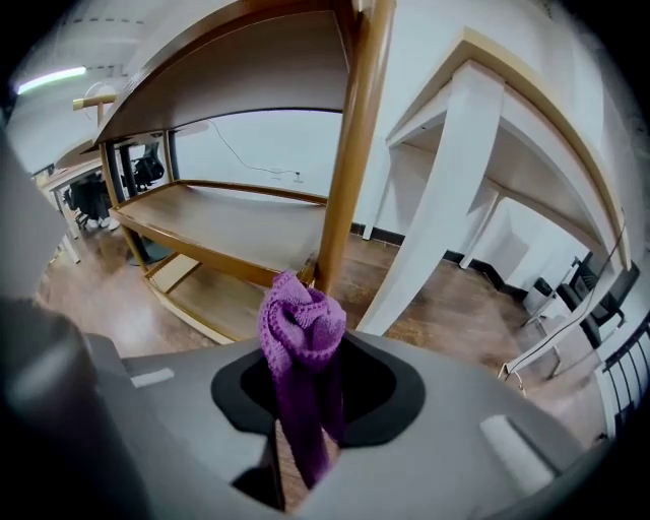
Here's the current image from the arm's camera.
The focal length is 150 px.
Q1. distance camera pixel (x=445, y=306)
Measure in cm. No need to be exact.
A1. Somewhere near 65 cm.

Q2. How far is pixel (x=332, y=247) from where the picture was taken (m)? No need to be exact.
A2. 0.11 m or so.

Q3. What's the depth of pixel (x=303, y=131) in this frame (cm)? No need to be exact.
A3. Around 85 cm.

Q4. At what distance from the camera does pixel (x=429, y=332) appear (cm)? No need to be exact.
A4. Looks like 53 cm.

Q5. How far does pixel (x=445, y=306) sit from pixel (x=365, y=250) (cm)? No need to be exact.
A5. Somewhere around 59 cm.

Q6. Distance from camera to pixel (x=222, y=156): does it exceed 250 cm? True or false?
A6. False

